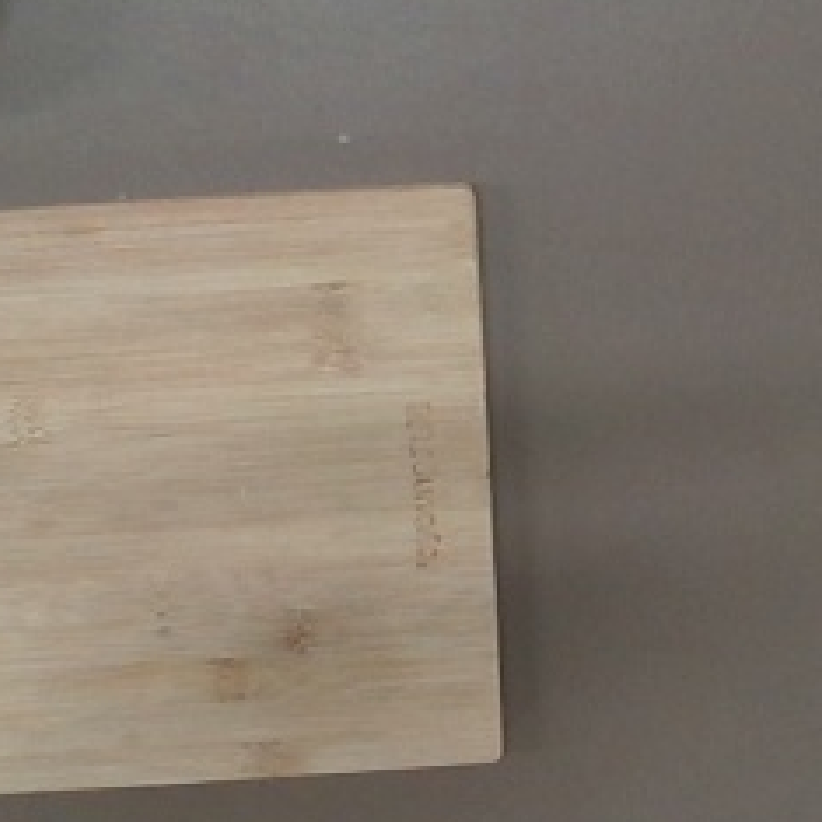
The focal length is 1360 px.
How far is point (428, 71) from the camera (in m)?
0.523
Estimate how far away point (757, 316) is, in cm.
54.4
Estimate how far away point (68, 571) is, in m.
0.544
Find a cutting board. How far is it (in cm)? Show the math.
Pixel: (204, 417)
Endpoints: (64, 207), (98, 783)
Size in the image = √((98 - 64)² + (783 - 207)²) = 577 px
Real size ≈ 23.8 cm
Depth = focal length × real size / size in the image = 1360 × 23.8 / 577 = 56.1 cm
